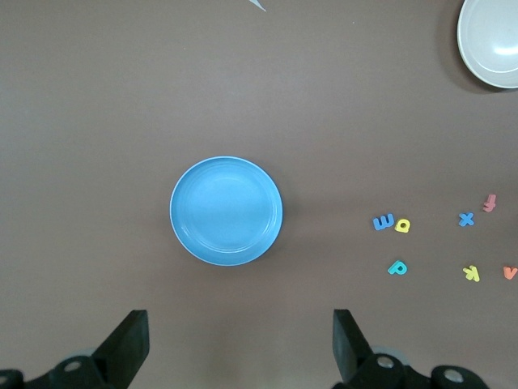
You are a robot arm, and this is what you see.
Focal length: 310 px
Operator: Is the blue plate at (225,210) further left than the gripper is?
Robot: Yes
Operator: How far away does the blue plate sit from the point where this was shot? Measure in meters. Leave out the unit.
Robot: 0.571
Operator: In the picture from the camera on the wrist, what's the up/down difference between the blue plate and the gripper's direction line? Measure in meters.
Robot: 0.004 up
